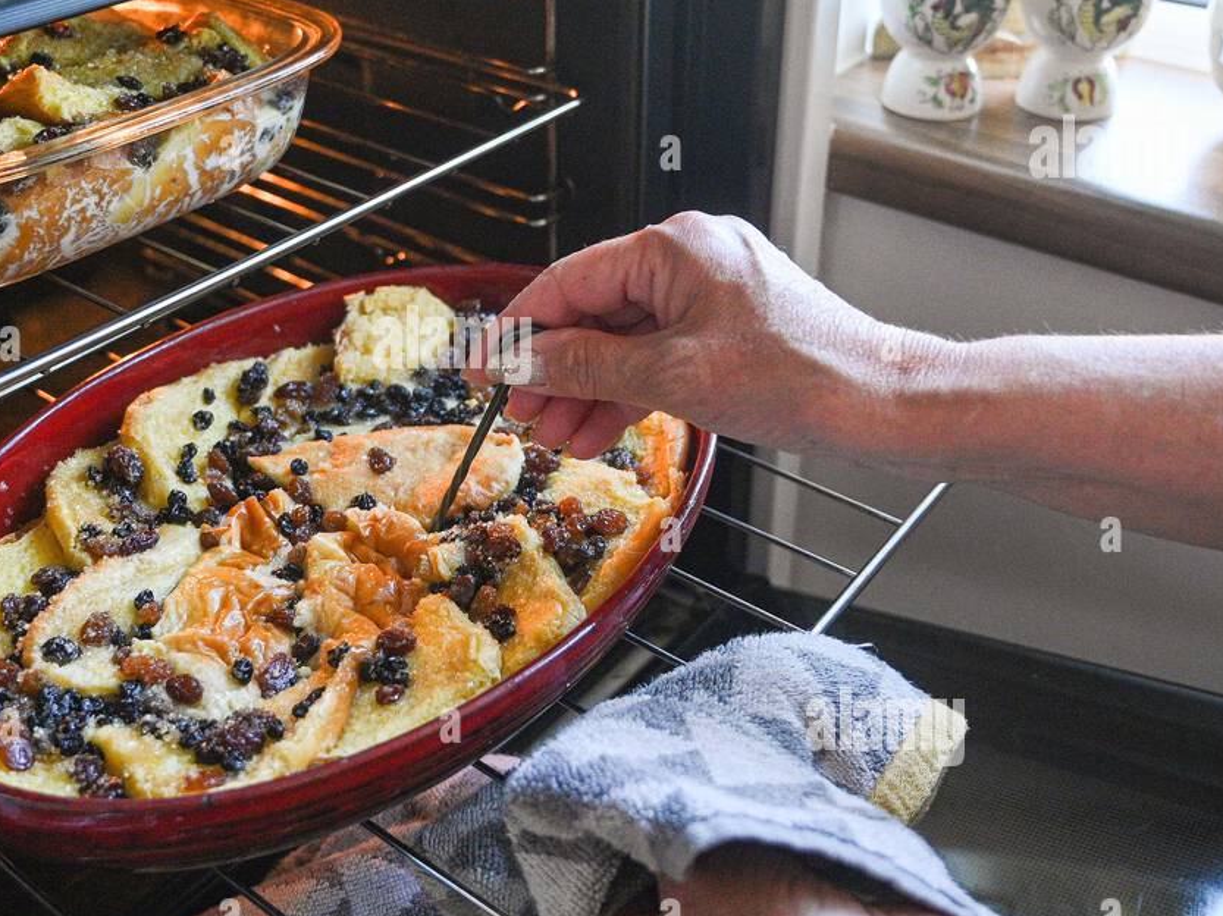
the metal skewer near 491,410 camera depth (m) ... 0.752
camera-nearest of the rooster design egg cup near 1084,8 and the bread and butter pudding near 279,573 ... bread and butter pudding
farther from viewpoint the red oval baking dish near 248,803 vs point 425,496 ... point 425,496
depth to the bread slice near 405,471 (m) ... 0.792
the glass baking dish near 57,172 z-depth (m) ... 0.714
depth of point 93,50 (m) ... 0.803
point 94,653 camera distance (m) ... 0.709
